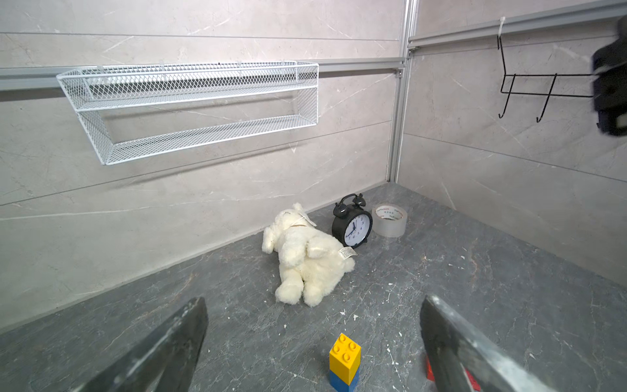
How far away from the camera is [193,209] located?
0.58 m

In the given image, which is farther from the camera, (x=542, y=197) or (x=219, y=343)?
(x=542, y=197)

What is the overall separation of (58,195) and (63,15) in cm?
30.8

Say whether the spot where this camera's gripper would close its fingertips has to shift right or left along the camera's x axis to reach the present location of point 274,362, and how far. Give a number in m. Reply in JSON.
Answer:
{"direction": "left", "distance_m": 0.063}

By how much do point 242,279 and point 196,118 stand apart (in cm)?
36.7

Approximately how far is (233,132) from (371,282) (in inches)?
17.25

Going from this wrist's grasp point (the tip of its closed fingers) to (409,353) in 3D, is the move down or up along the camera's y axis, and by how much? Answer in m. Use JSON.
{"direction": "down", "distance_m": 0.207}

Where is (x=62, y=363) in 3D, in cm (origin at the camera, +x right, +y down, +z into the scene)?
(-42.9, 28.4, 37.6)

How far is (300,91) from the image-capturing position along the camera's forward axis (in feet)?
1.94

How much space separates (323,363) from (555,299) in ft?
1.55

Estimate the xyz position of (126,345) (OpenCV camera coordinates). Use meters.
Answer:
(-0.337, 0.269, 0.396)

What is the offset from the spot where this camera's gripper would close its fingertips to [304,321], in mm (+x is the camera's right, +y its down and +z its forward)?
(-16, 189, 322)

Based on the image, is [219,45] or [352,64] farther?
[352,64]

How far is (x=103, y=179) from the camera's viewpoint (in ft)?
1.53

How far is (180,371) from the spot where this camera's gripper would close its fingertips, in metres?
0.05

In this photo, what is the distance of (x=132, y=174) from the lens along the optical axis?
489 millimetres

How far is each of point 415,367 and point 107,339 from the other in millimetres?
549

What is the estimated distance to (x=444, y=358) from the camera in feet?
0.27

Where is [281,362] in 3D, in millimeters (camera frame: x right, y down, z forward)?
(-51, 271, 361)

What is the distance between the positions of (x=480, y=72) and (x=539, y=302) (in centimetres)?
54.9

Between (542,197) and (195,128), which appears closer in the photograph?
(195,128)

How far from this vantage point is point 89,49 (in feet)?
1.27

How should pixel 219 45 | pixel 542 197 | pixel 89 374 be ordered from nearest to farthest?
1. pixel 89 374
2. pixel 219 45
3. pixel 542 197

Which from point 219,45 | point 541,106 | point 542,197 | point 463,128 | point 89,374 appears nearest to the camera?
point 89,374

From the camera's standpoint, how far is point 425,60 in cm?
73.8

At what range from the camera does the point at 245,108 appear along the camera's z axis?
560 mm

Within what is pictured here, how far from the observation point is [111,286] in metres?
0.53
